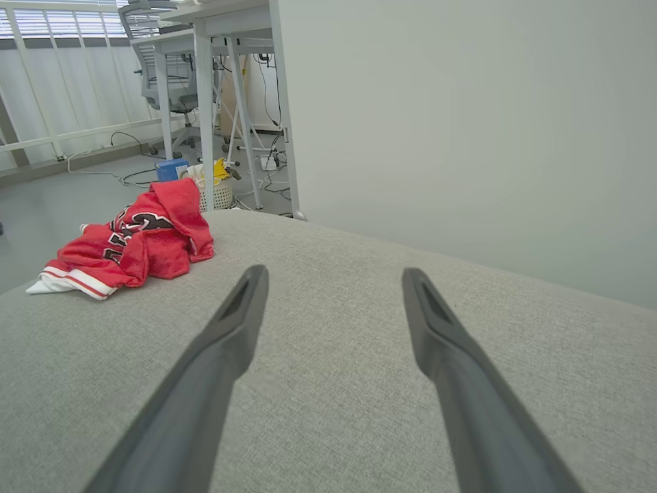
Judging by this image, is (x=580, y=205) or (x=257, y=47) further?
(x=257, y=47)

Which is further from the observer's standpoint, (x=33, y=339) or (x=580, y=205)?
(x=580, y=205)

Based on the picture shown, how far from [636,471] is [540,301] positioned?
17.1cm

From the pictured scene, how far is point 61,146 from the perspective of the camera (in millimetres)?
2500

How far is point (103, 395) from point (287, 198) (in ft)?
5.04

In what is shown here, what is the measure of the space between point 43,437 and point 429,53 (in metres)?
0.66

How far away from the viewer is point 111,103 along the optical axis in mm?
2694

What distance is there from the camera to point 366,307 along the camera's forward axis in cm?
32.4

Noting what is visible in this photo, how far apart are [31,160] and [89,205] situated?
1161 mm

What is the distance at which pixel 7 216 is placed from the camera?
1.76m

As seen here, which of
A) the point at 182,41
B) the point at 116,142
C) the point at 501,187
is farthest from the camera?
the point at 116,142

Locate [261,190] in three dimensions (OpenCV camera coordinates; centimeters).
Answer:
(-37.8, -31.9, 189.3)

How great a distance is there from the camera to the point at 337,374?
0.26 m

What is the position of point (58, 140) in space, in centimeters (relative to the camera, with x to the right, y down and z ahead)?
(-206.1, -81.4, 246.2)

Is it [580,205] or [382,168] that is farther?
[382,168]

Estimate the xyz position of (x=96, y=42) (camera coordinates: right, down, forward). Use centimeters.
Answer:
(-177.5, -155.8, 245.2)

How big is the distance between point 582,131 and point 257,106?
114.46 inches

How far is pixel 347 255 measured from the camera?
0.43 meters

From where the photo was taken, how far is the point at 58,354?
0.30 metres

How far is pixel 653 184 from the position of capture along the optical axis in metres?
0.43

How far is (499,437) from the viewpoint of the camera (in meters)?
0.06

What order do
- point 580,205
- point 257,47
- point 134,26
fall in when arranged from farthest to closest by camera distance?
point 134,26
point 257,47
point 580,205

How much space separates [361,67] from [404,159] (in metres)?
0.19
